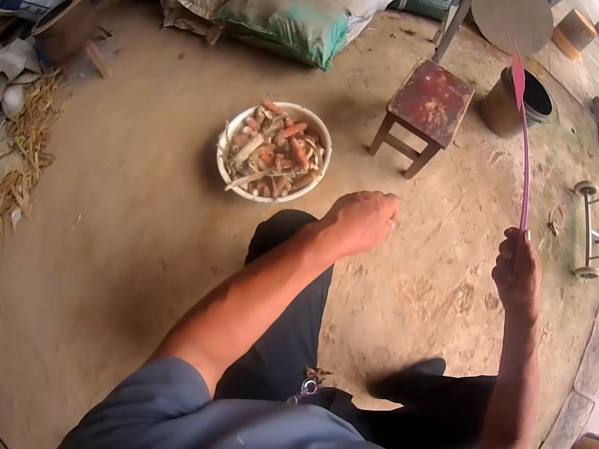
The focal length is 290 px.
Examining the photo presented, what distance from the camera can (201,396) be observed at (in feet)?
0.842

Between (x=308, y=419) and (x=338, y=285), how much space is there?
0.584 meters

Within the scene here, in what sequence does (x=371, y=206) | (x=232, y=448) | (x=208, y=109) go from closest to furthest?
(x=232, y=448)
(x=371, y=206)
(x=208, y=109)

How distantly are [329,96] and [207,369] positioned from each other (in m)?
1.011

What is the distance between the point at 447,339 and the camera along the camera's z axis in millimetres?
851

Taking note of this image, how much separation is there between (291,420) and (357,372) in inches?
24.34

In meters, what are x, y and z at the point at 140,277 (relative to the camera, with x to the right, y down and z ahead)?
(-0.547, 0.179, 0.877)

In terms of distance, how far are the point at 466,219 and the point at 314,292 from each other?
0.809 meters

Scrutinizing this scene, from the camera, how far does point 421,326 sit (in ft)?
2.829

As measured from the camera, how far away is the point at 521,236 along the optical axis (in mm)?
374

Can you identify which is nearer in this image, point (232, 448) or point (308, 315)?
point (232, 448)

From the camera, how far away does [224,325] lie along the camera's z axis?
0.320 m

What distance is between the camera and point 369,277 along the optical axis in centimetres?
89.2

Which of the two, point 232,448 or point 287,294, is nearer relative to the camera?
point 232,448

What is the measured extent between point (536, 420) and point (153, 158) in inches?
80.21

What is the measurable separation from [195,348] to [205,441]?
130 mm

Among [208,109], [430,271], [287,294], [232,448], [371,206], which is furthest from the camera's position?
[208,109]

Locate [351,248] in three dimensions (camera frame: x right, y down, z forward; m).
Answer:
(0.064, 0.029, 0.353)

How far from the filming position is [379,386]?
771 mm

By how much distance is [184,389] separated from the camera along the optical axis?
242 mm

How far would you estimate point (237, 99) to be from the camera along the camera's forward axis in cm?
102.6

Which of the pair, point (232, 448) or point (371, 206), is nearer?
point (232, 448)

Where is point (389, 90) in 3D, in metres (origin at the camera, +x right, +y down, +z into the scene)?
(0.361, -0.542, 1.043)
